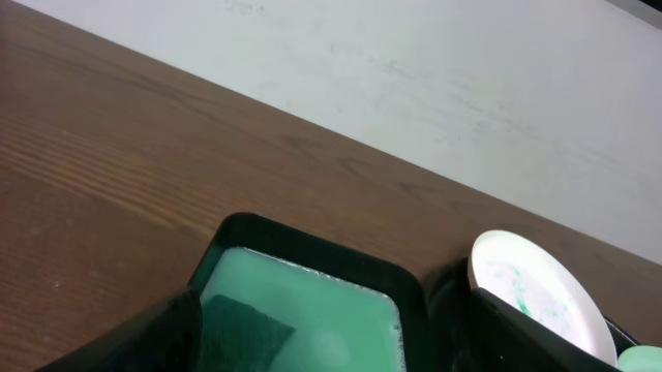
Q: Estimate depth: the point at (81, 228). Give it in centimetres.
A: Roughly 26.4 centimeters.
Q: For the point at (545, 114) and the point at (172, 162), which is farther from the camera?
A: That's the point at (545, 114).
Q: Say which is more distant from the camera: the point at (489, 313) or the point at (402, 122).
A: The point at (402, 122) is the more distant one.
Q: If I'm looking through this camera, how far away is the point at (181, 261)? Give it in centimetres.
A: Its depth is about 27.7 centimeters.
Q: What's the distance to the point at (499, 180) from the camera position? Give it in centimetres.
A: Close to 64.2 centimeters.
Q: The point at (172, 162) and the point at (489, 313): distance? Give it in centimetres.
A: I'd say 36.7 centimeters.
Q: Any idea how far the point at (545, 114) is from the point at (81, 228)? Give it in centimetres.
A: ~66.5 centimeters
